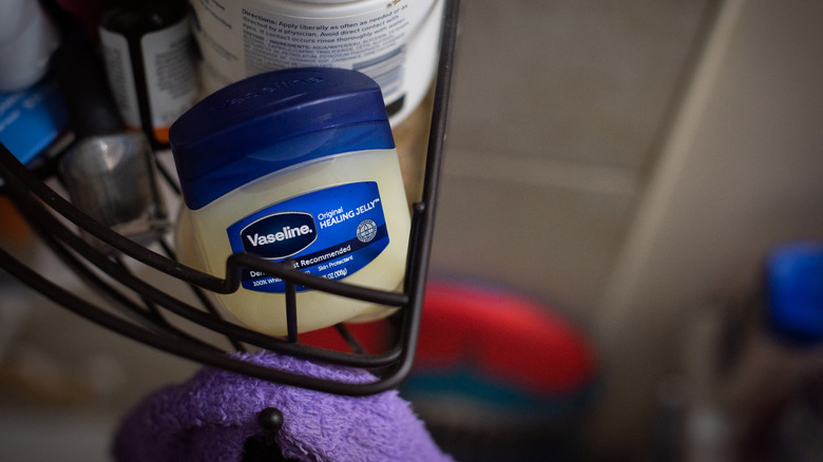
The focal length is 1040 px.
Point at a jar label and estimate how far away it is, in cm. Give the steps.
Pixel: (313, 234)
Edge pixels: (233, 251), (383, 215)
Size in the image = √((383 - 233)² + (251 - 215)²) = 154 px
Physical size ≈ 4.4 cm
Distance from the camera = focal length × physical size / size in the image = 1040 × 4.4 / 154 = 29.7 cm
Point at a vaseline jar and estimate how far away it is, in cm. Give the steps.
Pixel: (292, 192)
Edge pixels: (254, 76), (337, 321)
Size in the image = √((337 - 254)² + (321 - 76)²) = 259 px
Physical size ≈ 7.4 cm
Distance from the camera = focal length × physical size / size in the image = 1040 × 7.4 / 259 = 29.7 cm
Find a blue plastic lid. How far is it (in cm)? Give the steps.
Pixel: (274, 127)
Edge pixels: (175, 158), (382, 95)
Size in the image = √((382 - 175)² + (158 - 95)²) = 216 px
Physical size ≈ 6.1 cm
Distance from the camera = focal length × physical size / size in the image = 1040 × 6.1 / 216 = 29.4 cm
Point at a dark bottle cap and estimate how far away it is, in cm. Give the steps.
Pixel: (85, 90)
Edge pixels: (68, 41), (102, 134)
Size in the image = √((102 - 68)² + (134 - 41)²) = 99 px
Physical size ≈ 3.3 cm
Distance from the camera = focal length × physical size / size in the image = 1040 × 3.3 / 99 = 34.7 cm
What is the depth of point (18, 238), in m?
0.438
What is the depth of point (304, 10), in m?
0.298
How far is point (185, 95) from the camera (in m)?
0.353
